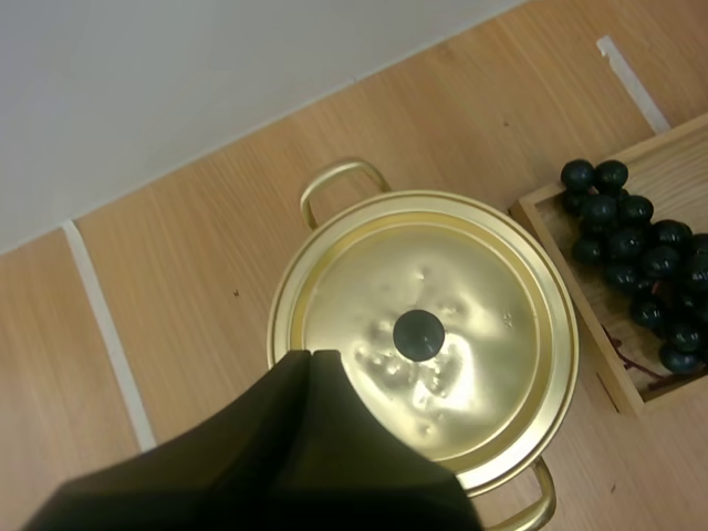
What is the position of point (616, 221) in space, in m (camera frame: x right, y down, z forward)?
(0.163, -0.027, 0.273)

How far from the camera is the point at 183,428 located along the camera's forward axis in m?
0.32

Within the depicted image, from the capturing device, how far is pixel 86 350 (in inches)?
13.10

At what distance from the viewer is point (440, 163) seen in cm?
33.0

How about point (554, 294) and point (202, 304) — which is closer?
point (554, 294)

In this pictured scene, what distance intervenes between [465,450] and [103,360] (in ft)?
0.90

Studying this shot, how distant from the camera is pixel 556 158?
32.2 cm

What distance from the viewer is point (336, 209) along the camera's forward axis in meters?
0.33

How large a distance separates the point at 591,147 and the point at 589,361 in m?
0.16

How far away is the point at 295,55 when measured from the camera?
29.3 centimetres

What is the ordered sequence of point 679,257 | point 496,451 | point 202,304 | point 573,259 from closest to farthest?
point 496,451 < point 679,257 < point 573,259 < point 202,304

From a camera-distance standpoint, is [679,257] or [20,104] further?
[679,257]

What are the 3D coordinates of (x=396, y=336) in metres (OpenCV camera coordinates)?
(0.018, 0.037, 0.220)

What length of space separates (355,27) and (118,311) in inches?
10.88

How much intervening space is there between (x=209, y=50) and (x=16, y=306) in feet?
0.87

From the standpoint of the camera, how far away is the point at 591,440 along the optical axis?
0.29 m

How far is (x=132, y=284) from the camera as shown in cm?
33.8

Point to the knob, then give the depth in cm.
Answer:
(418,333), 21.5 cm
